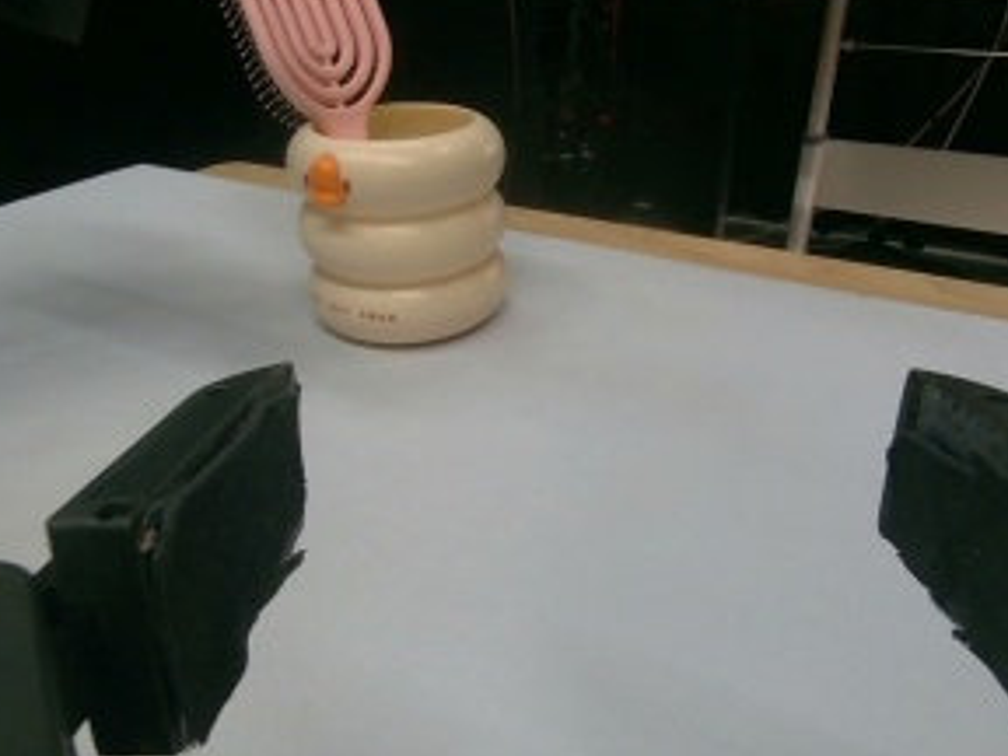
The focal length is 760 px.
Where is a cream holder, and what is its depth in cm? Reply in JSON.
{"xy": [400, 208], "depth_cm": 33.1}
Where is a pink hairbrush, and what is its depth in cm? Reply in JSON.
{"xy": [299, 1], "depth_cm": 31.2}
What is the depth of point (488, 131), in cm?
35.2
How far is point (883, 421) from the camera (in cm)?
31.0
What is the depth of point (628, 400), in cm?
32.8
